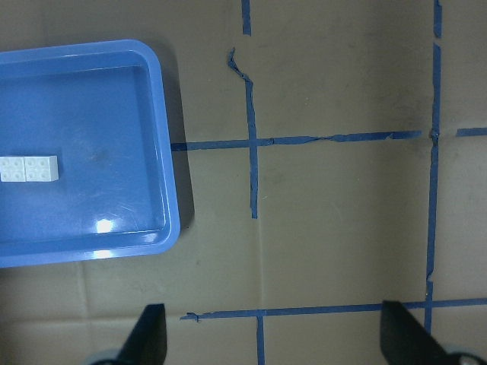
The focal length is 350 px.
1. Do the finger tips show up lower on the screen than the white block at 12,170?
yes
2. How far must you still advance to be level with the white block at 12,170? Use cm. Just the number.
29.3
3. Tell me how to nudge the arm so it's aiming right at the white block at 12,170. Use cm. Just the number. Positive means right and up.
(-31.0, +4.6)
